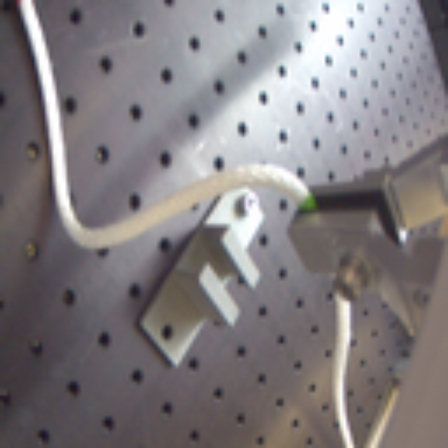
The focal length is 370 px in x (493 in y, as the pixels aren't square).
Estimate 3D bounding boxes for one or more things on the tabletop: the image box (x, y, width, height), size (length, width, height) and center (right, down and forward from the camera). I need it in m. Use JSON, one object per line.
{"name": "silver metal bracket", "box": [140, 189, 122, 175], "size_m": [0.086, 0.031, 0.029], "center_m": [-0.004, 0.019, 0.197]}

